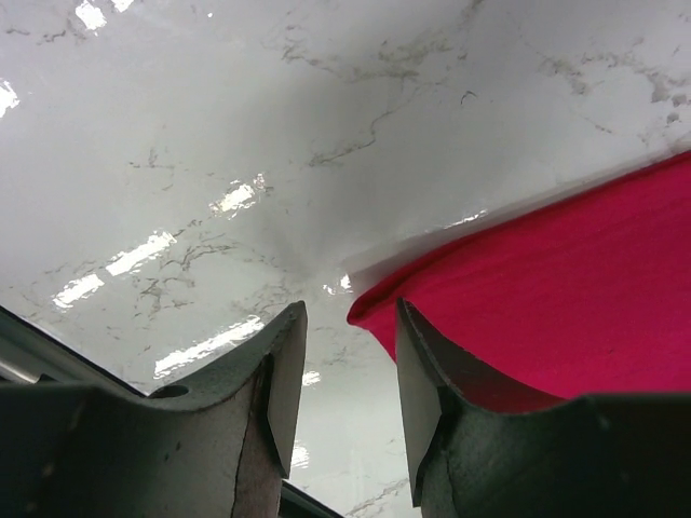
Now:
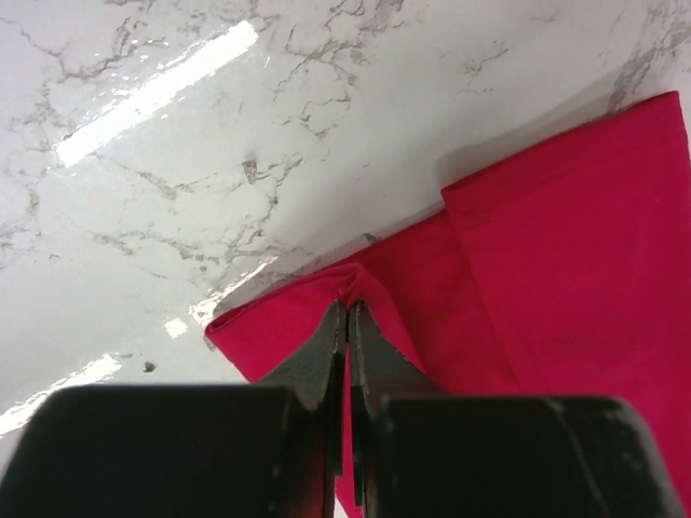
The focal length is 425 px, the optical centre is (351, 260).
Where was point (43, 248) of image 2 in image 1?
[460, 81]
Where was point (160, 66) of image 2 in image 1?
out of view
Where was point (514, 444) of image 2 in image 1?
on the gripper
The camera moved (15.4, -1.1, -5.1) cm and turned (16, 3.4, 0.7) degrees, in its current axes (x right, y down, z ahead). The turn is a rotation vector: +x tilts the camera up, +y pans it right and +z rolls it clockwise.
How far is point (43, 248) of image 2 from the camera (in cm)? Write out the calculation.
Same point in image 1: (460, 81)
Lens distortion: small
Without the rotation = (460, 81) rotated by (-16, -3.4, -0.7) degrees = (425, 209)
Parallax in x = 425 - 43 = 382 px
Pixels from centre = 425 - 351 = 74 px
Depth = (focal length * move right - pixels from centre * move ahead) / parallax = (425 * 15.4 - 74 * (-5.1)) / 382 = (6545 - (-377.4)) / 382 = 6922.4 / 382 = 18.1 cm
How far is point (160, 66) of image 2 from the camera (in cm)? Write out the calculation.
Same point in image 1: out of view, so can't triangulate
Estimated depth ~ 15.5 cm
